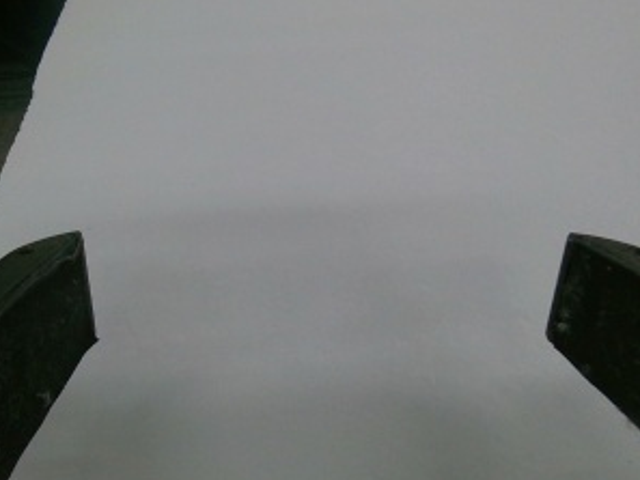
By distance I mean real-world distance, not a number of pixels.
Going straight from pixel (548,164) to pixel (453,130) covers 37 mm.
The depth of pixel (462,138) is 189 mm.
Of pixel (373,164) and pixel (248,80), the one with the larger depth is pixel (248,80).
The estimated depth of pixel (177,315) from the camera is 140 mm.
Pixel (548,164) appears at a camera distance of 183 mm.
